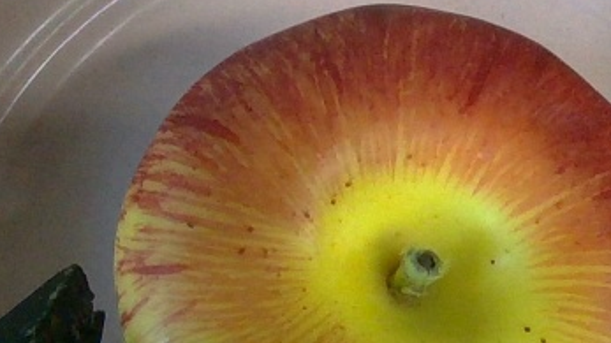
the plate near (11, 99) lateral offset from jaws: 7 cm to the left
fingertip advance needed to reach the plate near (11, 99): 5 cm
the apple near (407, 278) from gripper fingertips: 3 cm
